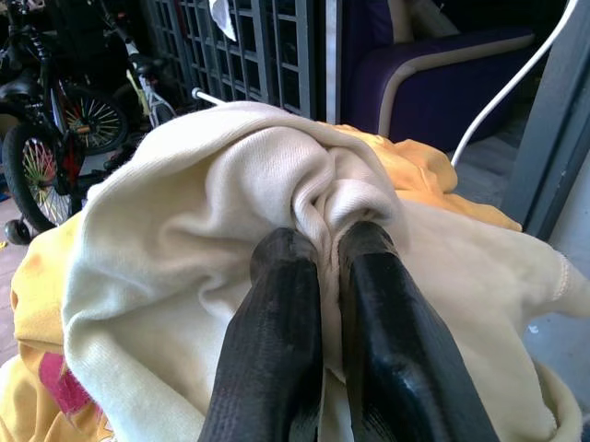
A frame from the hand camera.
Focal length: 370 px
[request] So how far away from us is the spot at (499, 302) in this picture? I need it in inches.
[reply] About 4.7 in.
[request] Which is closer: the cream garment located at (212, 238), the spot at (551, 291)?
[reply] the cream garment located at (212, 238)
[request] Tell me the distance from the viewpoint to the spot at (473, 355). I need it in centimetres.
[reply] Around 11.1 cm.
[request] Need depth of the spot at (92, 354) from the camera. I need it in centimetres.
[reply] Around 9.1 cm.
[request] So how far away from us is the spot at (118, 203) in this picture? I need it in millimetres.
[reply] 82 mm or so.
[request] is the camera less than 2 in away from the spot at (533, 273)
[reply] No
